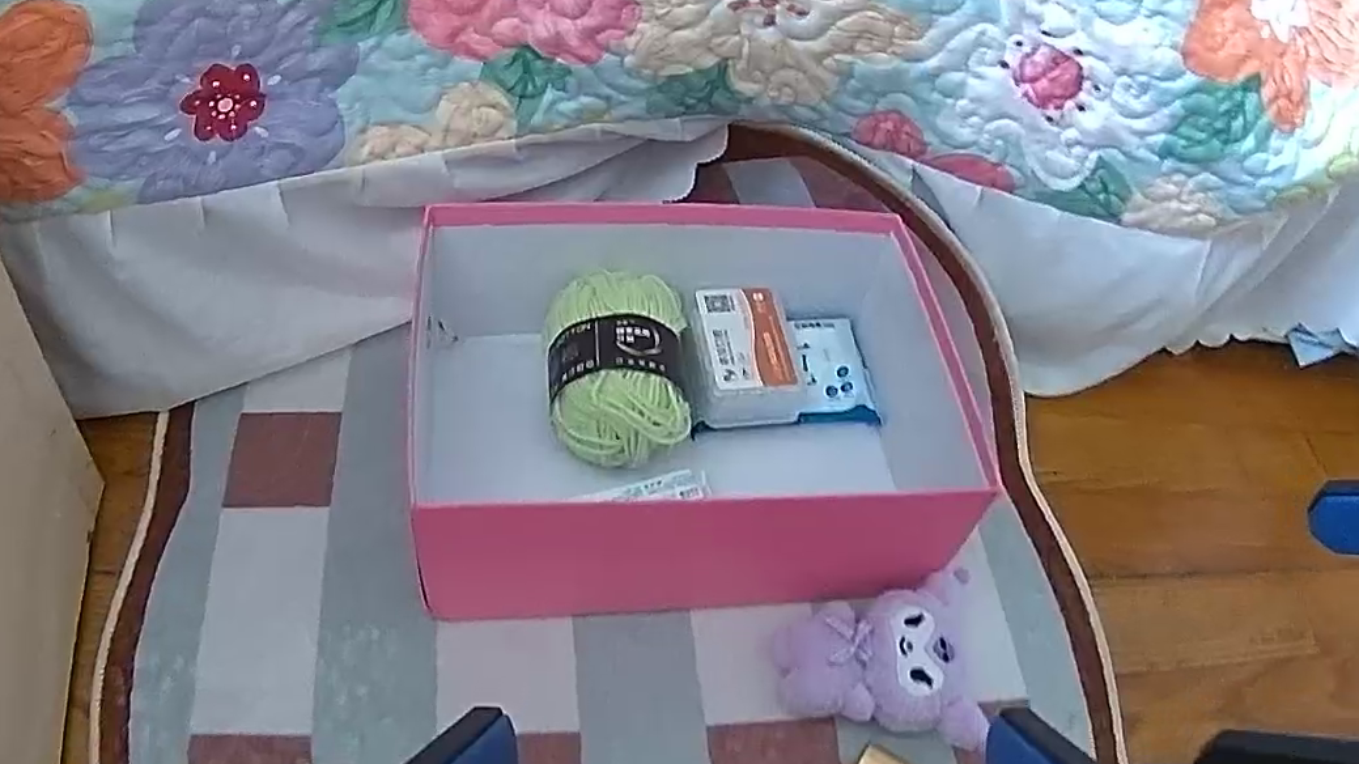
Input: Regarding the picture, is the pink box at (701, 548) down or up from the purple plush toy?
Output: up
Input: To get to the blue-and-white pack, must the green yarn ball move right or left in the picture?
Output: right
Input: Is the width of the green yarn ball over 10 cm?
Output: no
